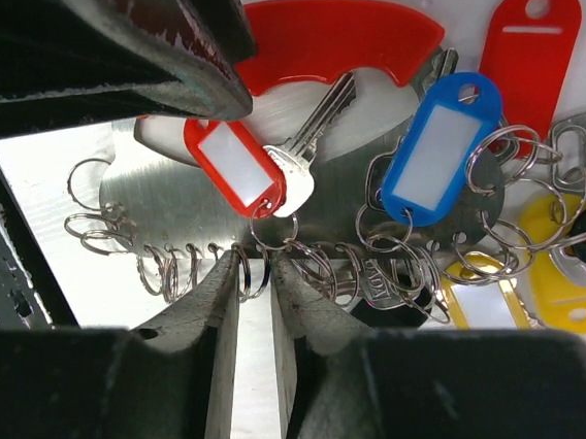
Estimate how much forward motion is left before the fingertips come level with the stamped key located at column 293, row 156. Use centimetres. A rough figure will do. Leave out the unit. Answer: 2
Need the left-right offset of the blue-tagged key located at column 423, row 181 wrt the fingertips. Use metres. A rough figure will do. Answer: 0.05 to the right
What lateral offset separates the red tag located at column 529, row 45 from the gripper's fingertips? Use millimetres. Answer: 78 to the right
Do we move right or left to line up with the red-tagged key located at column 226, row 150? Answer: left
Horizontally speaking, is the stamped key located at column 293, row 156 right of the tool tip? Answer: Yep
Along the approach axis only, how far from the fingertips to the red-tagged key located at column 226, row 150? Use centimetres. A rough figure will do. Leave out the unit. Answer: 3
